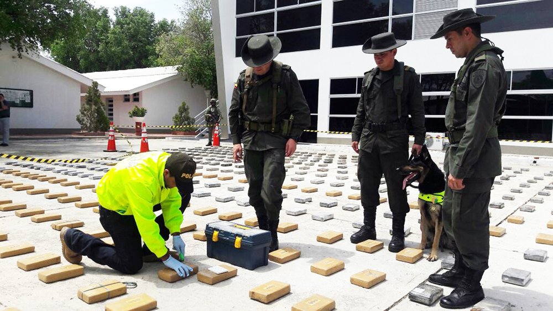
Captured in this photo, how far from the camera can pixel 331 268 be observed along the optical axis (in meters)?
3.72

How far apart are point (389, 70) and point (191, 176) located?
7.81 feet

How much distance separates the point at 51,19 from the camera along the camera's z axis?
53.4 ft

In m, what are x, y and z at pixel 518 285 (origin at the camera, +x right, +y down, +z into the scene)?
(1.99, 1.07, 3.53)

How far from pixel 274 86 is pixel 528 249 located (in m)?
3.13

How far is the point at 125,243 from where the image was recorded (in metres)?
3.51

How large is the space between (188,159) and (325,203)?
3.53 metres

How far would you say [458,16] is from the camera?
10.5ft

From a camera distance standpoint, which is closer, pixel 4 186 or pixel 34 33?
pixel 4 186

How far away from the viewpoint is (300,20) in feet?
63.1

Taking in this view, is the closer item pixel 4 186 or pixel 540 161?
pixel 4 186

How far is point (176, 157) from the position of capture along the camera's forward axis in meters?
3.45

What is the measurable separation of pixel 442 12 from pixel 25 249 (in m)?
15.6

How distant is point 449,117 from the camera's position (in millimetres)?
3318

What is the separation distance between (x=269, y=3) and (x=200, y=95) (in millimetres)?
14792

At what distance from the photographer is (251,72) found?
4375 mm

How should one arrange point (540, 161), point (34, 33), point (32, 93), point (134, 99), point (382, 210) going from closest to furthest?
point (382, 210)
point (540, 161)
point (34, 33)
point (32, 93)
point (134, 99)

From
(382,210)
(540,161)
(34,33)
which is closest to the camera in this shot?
(382,210)

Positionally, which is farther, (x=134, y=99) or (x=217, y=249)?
(x=134, y=99)

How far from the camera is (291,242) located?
4.68 meters

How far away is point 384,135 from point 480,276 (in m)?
1.73

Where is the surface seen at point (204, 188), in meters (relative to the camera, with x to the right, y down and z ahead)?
(-1.32, 0.61, 7.91)

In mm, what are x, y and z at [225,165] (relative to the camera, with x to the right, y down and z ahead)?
(-1349, 277, 11312)
